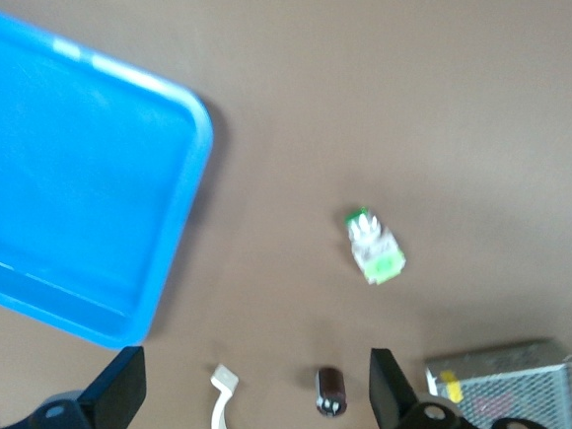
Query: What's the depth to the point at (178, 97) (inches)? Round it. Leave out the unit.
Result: 13
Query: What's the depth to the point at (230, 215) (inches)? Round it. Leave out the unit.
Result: 14
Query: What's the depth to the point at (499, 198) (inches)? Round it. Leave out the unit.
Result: 14
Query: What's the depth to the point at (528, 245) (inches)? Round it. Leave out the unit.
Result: 14
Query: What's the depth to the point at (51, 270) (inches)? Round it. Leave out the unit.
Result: 15
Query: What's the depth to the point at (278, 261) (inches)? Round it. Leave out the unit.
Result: 15
